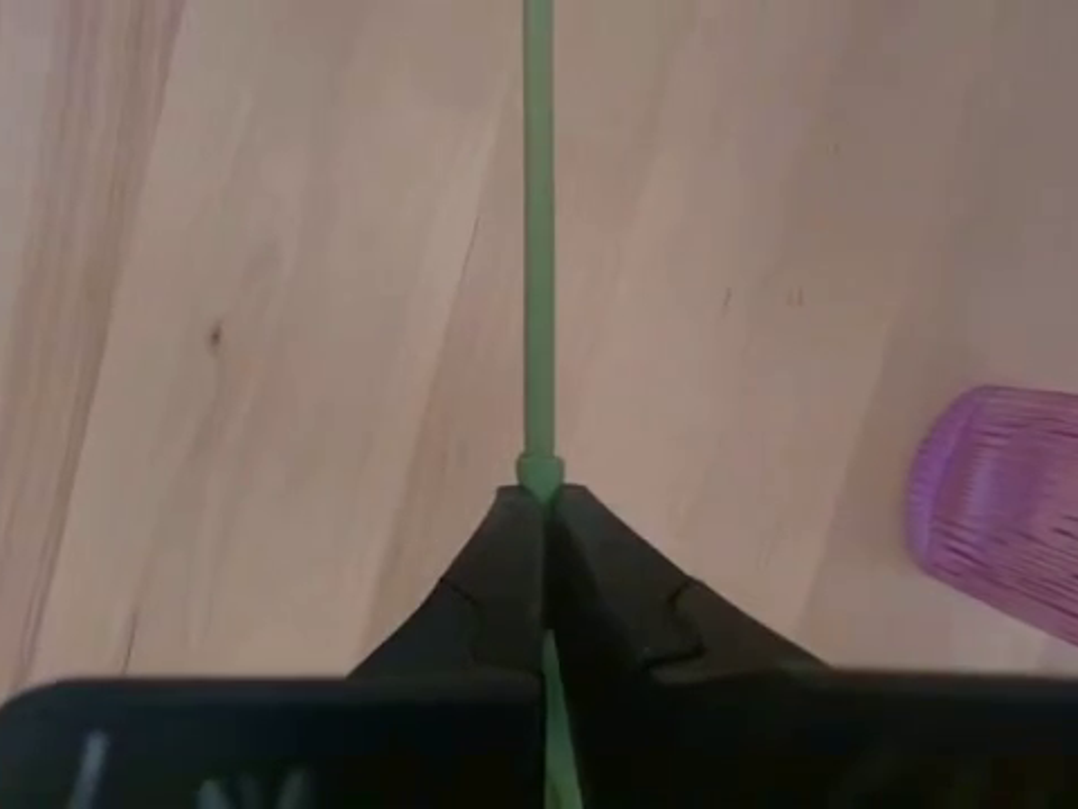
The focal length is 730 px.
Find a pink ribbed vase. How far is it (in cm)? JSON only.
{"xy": [1043, 464], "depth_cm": 20.0}
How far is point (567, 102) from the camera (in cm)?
21.3
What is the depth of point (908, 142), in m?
0.227
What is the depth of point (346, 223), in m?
0.209
